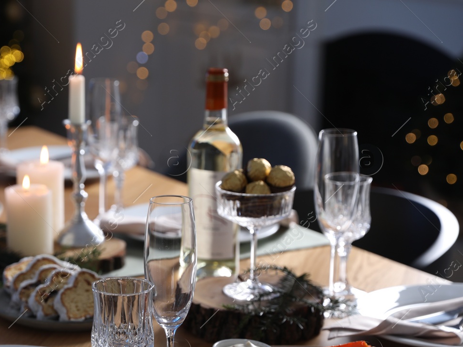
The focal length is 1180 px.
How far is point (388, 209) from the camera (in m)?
2.113
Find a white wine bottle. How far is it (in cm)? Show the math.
Position in the image: (208, 173)
Endpoints: (212, 276), (215, 67)
Size in pixels = √((215 - 212)² + (276 - 67)²) = 209 px
True size ≈ 28.2 cm
Depth = focal length · true size / size in pixels = 1180 · 28.2 / 209 = 159.2 cm
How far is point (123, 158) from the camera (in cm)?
193.1
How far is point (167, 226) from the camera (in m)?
1.246
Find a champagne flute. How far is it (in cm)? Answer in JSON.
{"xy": [171, 292], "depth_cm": 125.3}
